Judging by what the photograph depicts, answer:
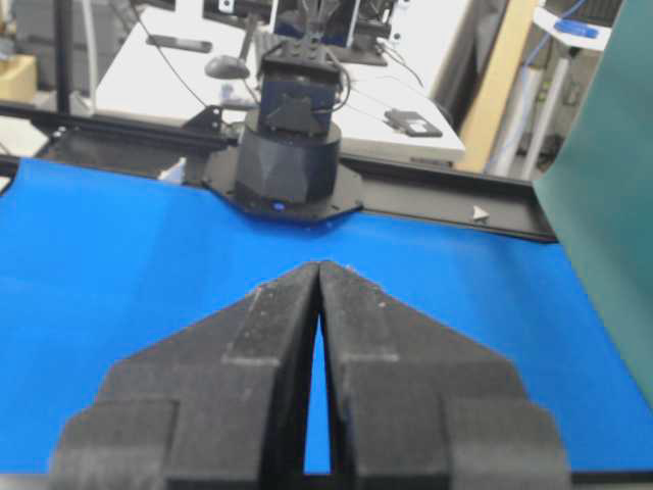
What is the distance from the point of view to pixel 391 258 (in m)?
0.750

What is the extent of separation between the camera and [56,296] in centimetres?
59.4

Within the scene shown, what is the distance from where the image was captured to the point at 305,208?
2.539ft

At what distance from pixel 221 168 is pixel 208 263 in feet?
0.592

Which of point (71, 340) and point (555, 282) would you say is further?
point (555, 282)

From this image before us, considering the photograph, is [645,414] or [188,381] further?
[645,414]

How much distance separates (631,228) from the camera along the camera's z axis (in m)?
0.680

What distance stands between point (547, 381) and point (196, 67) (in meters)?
0.927

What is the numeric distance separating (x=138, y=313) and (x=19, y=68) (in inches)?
90.25

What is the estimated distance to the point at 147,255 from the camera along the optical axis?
672 millimetres

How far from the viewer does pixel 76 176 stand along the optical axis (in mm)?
793

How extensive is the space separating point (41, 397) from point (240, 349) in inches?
17.79

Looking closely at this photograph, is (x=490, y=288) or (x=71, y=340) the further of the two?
(x=490, y=288)

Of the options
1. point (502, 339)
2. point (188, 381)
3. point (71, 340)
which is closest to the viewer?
point (188, 381)

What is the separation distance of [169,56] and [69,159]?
0.537 meters

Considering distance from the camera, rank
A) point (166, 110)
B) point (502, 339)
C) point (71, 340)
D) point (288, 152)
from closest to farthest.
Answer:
point (71, 340), point (502, 339), point (288, 152), point (166, 110)

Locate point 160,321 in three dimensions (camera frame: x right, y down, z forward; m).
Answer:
(-0.143, 0.059, 0.589)

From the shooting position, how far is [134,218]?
0.732m

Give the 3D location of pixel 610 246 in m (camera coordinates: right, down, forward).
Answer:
(0.311, -0.009, 0.716)

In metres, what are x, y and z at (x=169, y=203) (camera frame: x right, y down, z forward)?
(-0.178, -0.059, 0.774)

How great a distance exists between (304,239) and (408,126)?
525 millimetres

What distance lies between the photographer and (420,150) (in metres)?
1.140

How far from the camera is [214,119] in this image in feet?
3.098
